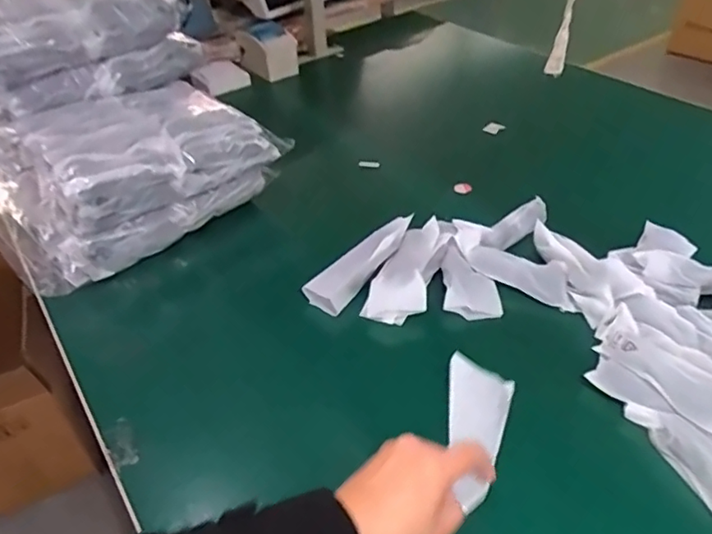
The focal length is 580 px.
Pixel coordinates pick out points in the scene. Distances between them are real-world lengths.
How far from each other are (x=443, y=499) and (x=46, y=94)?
66.0cm

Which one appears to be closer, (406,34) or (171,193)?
(171,193)

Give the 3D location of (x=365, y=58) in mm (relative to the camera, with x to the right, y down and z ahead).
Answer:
(20, -450, 1243)

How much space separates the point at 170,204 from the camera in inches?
27.22

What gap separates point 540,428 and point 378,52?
0.918 m

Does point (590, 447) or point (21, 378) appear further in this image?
point (21, 378)

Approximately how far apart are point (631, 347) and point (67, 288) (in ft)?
1.954

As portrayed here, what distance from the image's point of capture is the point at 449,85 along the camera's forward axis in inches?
52.09

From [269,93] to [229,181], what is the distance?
0.433 metres

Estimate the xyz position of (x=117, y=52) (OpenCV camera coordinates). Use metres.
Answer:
(-0.312, -0.279, 0.754)

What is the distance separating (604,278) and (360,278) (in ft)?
0.837

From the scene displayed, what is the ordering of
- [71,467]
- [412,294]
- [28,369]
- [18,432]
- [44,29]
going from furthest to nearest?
[71,467]
[18,432]
[28,369]
[44,29]
[412,294]

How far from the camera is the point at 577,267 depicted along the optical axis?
2.014ft

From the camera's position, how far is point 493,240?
661 mm

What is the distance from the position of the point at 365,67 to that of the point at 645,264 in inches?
32.70

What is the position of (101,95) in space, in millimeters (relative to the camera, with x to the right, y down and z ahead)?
(-328, -221, 746)

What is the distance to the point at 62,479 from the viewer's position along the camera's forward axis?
1375mm

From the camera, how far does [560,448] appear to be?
609mm

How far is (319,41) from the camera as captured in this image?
114.6 centimetres

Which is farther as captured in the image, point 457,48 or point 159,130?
point 457,48

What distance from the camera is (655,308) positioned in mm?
557

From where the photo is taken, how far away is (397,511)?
37.5cm

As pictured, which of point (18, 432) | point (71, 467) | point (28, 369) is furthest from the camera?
point (71, 467)
